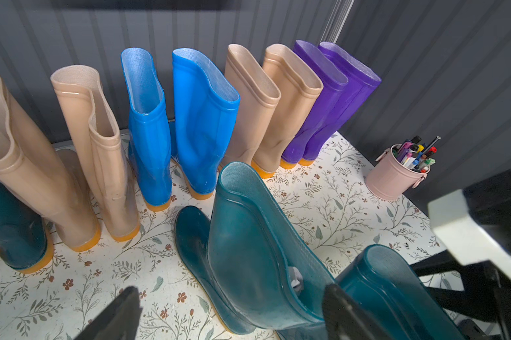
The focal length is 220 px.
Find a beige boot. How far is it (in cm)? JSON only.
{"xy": [92, 124], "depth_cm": 25.2}
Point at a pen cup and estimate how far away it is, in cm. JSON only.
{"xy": [391, 179], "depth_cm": 57.0}
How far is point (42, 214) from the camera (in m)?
0.293
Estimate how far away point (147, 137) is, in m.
0.309
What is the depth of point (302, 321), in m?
0.179
